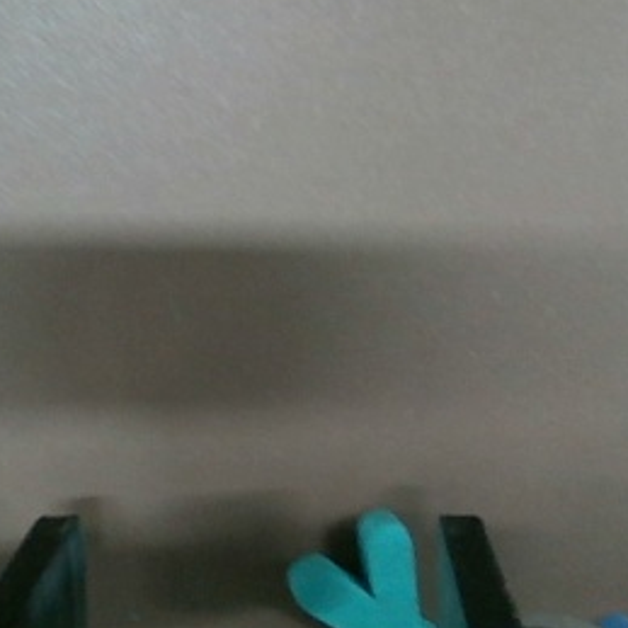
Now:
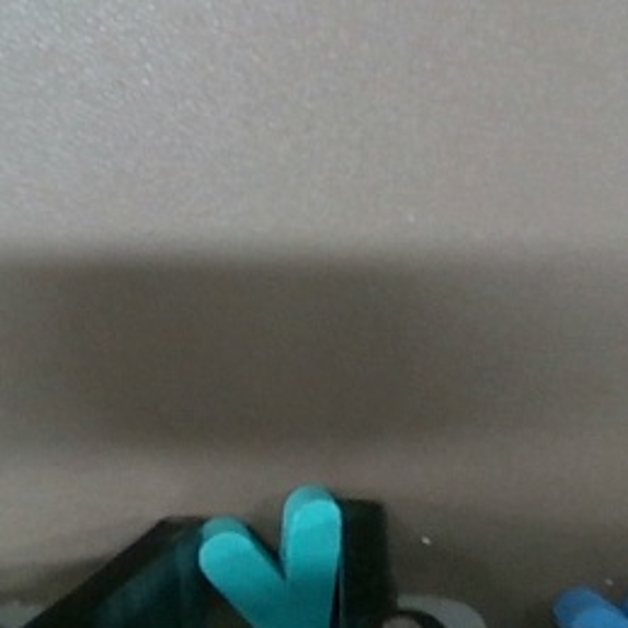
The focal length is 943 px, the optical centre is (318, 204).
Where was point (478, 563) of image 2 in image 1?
[531, 589]
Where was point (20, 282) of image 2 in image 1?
[159, 338]
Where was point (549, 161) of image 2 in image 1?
[610, 246]
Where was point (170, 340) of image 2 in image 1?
[284, 392]
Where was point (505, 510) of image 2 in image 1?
[556, 544]
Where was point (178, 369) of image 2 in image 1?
[289, 417]
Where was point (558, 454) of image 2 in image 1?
[603, 497]
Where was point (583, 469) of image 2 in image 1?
[623, 510]
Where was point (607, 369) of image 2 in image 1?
out of view
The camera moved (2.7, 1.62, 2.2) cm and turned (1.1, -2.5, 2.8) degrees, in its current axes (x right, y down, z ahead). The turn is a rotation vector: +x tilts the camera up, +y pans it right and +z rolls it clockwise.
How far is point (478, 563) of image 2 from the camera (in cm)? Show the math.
In image 1: (531, 589)
Lens distortion: small
Without the rotation = (531, 589) rotated by (-1.1, 2.5, -2.8) degrees = (596, 603)
Disparity in x = 596 − 478 = 118 px
Pixels from centre = 596 − 318 = 278 px
Depth = (focal length × move right − pixels from centre × move ahead) / disparity = (943 × 2.7 − 278 × 2.2) / 118 = (2546.1 − 611.6) / 118 = 1934.5 / 118 = 16.4 cm
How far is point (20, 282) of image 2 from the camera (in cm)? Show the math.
In image 1: (159, 338)
Lens distortion: small
Without the rotation = (159, 338) rotated by (-1.1, 2.5, -2.8) degrees = (208, 362)
Disparity in x = 208 − 20 = 188 px
Pixels from centre = 208 − 318 = -110 px
Depth = (focal length × move right − pixels from centre × move ahead) / disparity = (943 × 2.7 − (-110) × 2.2) / 188 = (2546.1 − (-242)) / 188 = 2788.1 / 188 = 14.8 cm
